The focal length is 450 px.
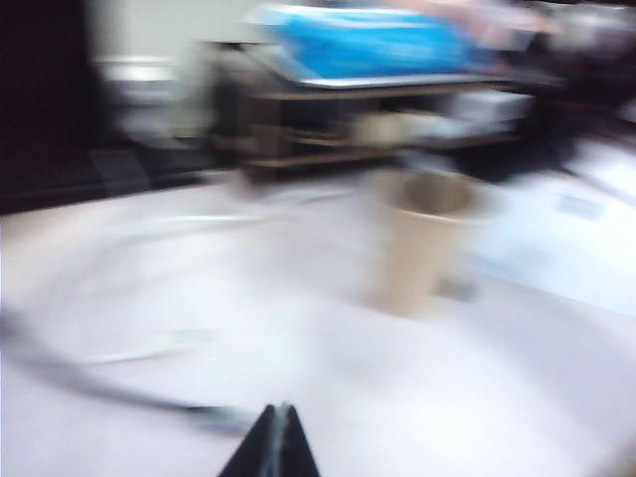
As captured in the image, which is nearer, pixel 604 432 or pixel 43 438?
pixel 43 438

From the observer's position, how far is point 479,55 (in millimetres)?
406

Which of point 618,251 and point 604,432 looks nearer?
point 604,432

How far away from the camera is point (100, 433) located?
0.236 meters

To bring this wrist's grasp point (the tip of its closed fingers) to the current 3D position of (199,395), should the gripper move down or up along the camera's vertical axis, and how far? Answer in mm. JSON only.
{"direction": "down", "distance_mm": 52}

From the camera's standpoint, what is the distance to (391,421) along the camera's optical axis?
0.846 feet

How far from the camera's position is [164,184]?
18.54 inches

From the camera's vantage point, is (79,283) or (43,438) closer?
(43,438)

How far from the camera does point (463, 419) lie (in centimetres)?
26.4

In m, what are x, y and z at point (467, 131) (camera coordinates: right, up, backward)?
(0.177, 0.136, -0.568)

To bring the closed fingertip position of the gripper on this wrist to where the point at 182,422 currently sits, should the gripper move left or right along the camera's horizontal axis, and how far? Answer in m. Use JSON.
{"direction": "left", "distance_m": 0.069}

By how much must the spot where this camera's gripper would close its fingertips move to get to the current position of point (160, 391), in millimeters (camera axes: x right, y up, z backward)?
(-87, -49, -167)

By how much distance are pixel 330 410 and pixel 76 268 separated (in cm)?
22.6

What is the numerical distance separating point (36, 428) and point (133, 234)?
0.622 feet

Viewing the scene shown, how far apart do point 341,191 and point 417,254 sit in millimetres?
216

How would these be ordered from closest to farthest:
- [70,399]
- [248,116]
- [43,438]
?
[43,438] → [70,399] → [248,116]

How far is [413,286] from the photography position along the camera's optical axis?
0.313m

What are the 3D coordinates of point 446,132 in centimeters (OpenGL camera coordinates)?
(14.8, 13.2, -55.6)

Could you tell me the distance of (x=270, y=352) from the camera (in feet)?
0.961

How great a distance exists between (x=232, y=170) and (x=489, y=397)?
33.2cm

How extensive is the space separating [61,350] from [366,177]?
0.361 m

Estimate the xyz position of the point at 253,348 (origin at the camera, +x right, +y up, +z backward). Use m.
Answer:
(-0.047, -0.071, -0.295)

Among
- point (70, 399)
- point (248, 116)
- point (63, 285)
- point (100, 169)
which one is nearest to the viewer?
point (70, 399)

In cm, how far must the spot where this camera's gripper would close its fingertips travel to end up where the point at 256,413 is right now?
17.3

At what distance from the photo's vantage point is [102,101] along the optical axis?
0.392m

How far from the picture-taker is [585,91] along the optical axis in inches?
12.49

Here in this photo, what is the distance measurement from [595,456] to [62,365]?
1.022ft
